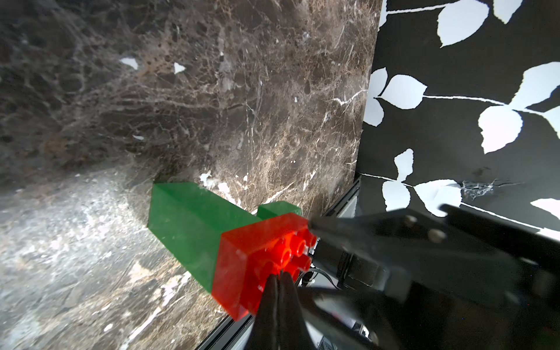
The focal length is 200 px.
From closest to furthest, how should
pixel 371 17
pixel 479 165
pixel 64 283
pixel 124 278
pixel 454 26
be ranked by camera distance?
pixel 64 283 < pixel 124 278 < pixel 371 17 < pixel 454 26 < pixel 479 165

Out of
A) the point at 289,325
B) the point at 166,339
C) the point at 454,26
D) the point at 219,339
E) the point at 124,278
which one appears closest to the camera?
the point at 289,325

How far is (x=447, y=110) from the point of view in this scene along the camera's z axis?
45.3 cm

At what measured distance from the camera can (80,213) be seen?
4.27 inches

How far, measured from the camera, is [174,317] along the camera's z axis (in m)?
0.173

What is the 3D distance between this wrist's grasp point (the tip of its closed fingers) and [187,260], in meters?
0.048

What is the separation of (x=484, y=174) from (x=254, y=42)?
58.0cm

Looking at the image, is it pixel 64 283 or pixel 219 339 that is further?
pixel 219 339

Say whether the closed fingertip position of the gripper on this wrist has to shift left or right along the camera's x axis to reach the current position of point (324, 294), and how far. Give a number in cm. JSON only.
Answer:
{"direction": "right", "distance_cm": 2.8}

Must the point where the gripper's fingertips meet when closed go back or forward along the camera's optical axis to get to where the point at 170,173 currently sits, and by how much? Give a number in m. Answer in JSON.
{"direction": "forward", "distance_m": 0.046}

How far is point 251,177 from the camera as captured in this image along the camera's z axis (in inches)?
8.20

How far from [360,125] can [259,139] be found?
13.02 inches

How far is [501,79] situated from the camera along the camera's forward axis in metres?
0.391

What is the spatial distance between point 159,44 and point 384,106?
1.807 feet

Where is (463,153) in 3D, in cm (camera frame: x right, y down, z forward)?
(44.3, -3.6, 45.8)

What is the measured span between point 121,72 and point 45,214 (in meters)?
0.078

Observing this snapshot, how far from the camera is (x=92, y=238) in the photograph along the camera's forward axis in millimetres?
115

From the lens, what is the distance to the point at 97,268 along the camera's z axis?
0.121 m

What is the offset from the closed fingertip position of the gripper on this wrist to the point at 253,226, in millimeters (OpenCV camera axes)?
(-11, -23, 6)

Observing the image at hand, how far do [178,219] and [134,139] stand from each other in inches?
2.12

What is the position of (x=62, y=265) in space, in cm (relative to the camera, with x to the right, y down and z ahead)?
(-11.7, 5.0, 10.7)

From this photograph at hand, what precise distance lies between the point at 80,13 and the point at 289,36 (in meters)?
0.164

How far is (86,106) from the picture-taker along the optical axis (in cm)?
10.0

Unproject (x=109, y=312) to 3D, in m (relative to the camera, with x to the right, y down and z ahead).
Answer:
(-0.111, 0.090, 0.132)

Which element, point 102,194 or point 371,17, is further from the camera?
point 371,17

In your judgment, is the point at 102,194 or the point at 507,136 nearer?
the point at 102,194

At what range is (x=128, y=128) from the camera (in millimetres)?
116
